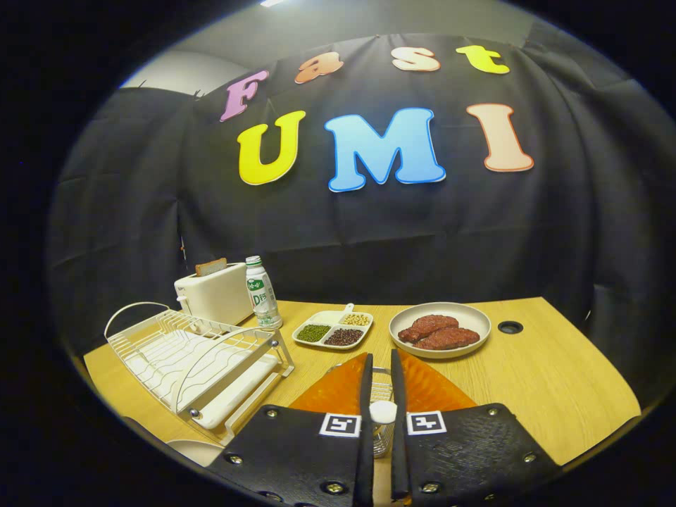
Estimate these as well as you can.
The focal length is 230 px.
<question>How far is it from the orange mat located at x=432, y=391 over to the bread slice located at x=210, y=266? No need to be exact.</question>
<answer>Estimated: 24 inches.</answer>
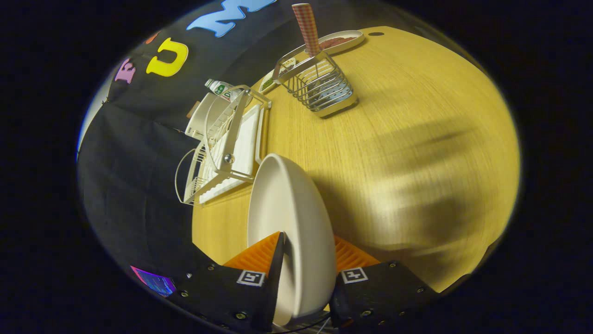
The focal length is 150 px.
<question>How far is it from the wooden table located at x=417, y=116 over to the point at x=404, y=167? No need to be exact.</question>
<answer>Estimated: 3 inches.</answer>
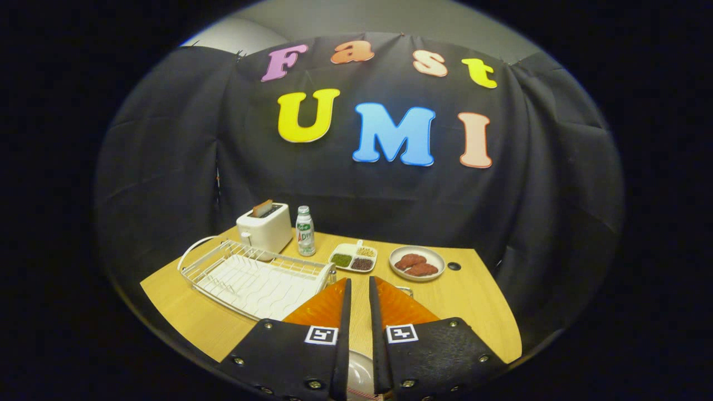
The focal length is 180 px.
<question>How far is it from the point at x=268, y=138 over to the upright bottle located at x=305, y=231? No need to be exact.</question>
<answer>Estimated: 22 inches.</answer>
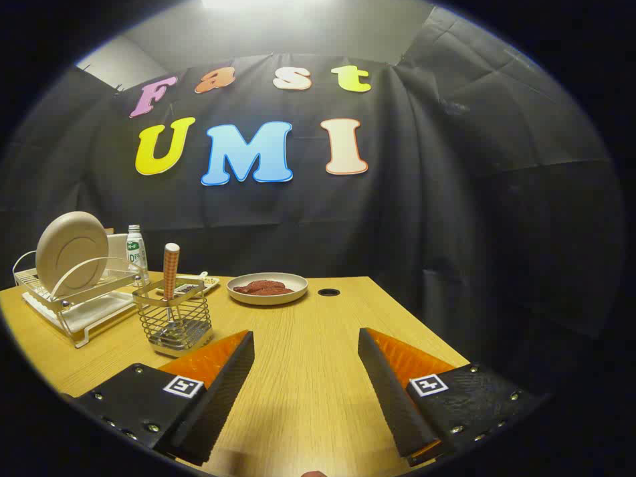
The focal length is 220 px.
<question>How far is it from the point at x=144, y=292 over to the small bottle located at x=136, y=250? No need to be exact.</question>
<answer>Estimated: 14 inches.</answer>
